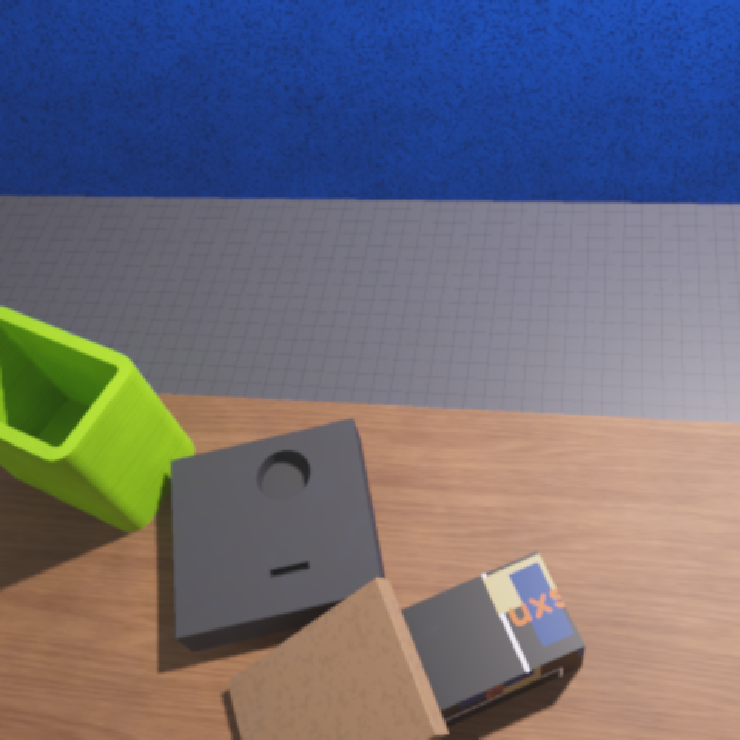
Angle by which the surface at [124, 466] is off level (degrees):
90°
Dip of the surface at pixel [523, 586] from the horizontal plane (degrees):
0°
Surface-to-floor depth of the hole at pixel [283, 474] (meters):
0.01 metres
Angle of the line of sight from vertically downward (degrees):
35°
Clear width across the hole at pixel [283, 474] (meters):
0.03 metres
